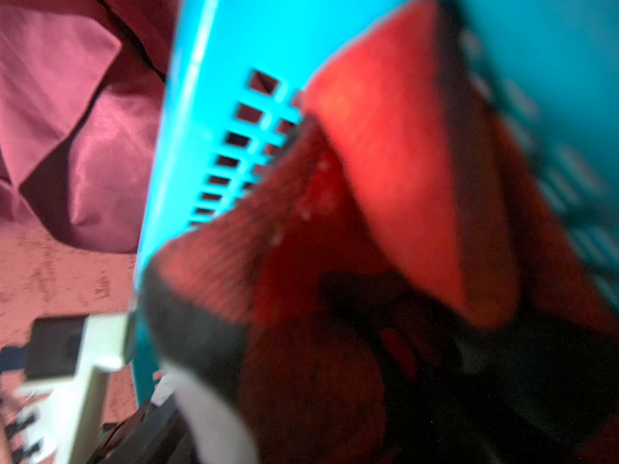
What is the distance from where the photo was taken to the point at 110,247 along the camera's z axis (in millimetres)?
169

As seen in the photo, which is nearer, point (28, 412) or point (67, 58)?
point (67, 58)

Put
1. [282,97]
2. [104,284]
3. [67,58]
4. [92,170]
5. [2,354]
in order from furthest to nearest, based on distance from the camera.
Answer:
1. [104,284]
2. [2,354]
3. [92,170]
4. [67,58]
5. [282,97]

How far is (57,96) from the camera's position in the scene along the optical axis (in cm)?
10.8

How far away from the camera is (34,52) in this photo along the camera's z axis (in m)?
0.104

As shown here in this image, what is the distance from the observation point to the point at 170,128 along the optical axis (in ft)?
0.269

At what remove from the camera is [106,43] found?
100 millimetres

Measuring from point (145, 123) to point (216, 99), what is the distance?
0.224ft

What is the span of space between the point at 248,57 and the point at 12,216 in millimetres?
158

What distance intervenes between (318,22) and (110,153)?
0.117 metres

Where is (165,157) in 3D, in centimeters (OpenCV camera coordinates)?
(-4.8, -2.3, 9.0)

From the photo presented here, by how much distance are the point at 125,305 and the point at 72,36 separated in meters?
0.606

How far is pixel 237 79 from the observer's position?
0.070 metres

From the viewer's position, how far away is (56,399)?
15.0 cm

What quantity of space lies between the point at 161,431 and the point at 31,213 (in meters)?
0.144

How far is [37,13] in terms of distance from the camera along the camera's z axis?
0.100 m

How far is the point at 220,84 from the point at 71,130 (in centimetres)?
9.0

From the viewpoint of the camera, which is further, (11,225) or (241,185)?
(11,225)

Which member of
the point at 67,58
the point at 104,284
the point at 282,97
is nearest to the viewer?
the point at 282,97

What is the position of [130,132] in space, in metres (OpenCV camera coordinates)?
(-0.081, -0.042, 0.121)

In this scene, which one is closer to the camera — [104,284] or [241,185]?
[241,185]

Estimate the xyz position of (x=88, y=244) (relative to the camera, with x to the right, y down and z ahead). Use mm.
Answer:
(-132, 7, 162)

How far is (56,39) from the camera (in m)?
0.101
